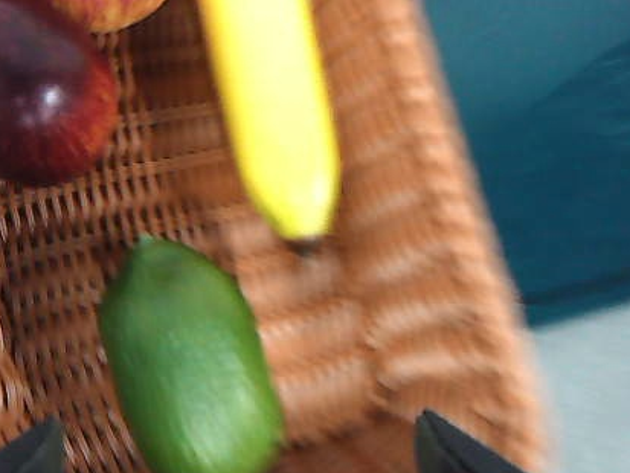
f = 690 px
Input: Would a small leftward shift of the gripper, as seen by the wrist camera, take it toward or away from the dark red-purple fruit at <16, 87>?
Output: Toward
Input: Suppose the banana gets packed so it sits right over the dark red-purple fruit at <16, 87>. In the photo, does the banana move left or right?
Output: Left
Input: Rotating the picture 90 degrees counterclockwise, which would sit farther left, the avocado or the dark red-purple fruit at <16, 87>?
Output: The dark red-purple fruit
Input: Where would you grab the avocado, its right or left side, to pull it out toward the nearest side edge of the image?
Output: Left
